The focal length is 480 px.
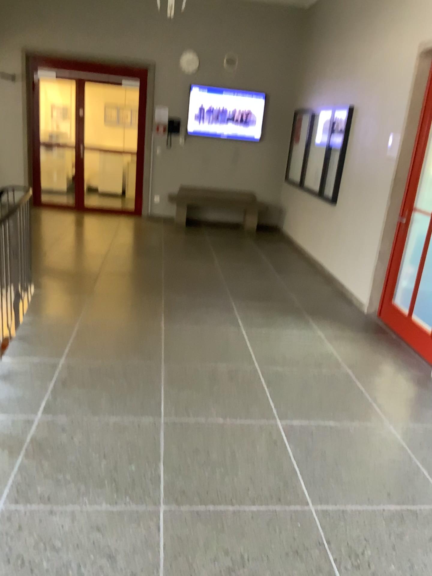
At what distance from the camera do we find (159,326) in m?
3.87

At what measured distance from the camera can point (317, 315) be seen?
444cm

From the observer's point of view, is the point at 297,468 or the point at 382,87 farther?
the point at 382,87

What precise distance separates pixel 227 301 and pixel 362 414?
1886 mm

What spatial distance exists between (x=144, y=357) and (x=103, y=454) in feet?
3.37

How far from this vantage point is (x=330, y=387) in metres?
3.22

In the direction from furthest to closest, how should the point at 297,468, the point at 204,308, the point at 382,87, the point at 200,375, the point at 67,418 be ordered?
the point at 382,87, the point at 204,308, the point at 200,375, the point at 67,418, the point at 297,468

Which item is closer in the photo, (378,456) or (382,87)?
(378,456)

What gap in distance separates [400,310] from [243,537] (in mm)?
2908

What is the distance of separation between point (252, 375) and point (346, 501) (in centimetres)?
116

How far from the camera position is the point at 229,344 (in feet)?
12.1

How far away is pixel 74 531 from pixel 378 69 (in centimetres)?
471

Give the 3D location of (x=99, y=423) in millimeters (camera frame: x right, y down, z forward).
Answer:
(-629, 765, 2611)

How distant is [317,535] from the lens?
2.04 meters

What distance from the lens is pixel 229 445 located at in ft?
8.32

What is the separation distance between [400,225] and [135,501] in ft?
11.4

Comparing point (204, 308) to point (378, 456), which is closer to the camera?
point (378, 456)

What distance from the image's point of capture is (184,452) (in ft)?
8.04

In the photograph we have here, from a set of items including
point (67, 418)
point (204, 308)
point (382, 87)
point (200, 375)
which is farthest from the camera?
point (382, 87)

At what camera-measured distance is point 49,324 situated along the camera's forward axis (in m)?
3.71

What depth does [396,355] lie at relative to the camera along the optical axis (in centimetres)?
379

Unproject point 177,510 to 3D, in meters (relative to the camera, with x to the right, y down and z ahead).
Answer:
(-0.16, 0.99, 2.09)

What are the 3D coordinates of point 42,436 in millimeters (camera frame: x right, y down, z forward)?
(-880, 791, 2463)
